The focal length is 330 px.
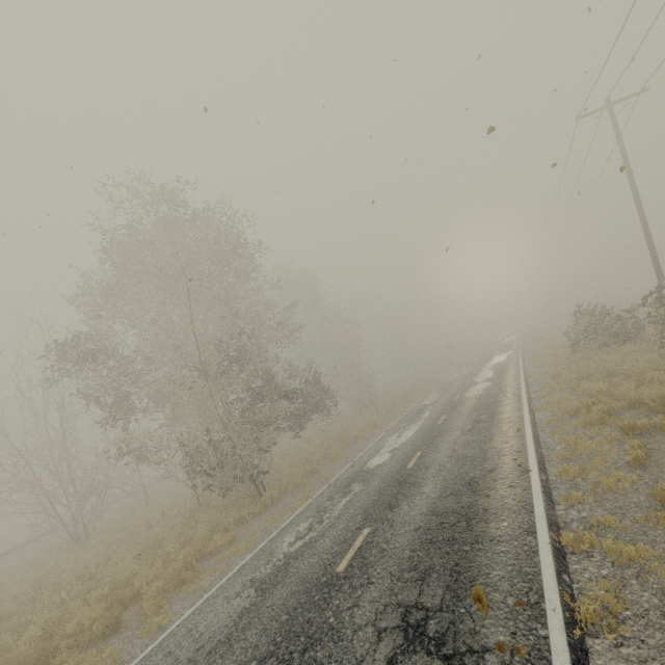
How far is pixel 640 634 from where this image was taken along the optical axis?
363 centimetres

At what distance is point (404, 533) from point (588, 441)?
557cm

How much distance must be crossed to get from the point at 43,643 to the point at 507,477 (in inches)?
470

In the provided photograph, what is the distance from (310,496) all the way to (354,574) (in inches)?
260

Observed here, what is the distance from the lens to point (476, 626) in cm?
423

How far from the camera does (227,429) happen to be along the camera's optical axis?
554 inches

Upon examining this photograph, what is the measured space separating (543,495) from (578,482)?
0.90 meters

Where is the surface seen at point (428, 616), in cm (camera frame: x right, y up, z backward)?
(134, -395, -462)

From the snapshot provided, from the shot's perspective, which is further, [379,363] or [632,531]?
[379,363]

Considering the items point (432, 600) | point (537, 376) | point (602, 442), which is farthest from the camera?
point (537, 376)

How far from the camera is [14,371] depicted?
20.6 meters

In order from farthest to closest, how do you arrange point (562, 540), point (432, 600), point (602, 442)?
point (602, 442) > point (562, 540) > point (432, 600)

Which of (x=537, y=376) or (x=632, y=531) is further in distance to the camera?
(x=537, y=376)

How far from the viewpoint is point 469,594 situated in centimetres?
477

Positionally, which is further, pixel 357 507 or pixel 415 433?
pixel 415 433

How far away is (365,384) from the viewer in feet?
98.8

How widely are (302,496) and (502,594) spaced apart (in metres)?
9.56

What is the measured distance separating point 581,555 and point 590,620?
1311 mm

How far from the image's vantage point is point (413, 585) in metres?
5.34

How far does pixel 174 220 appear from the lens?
1656 centimetres

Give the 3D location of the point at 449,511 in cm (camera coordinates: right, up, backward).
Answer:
(253, -389, -721)

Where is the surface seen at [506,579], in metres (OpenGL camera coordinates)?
(2.53, -3.59, -4.83)

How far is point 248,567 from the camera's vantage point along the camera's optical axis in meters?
8.30
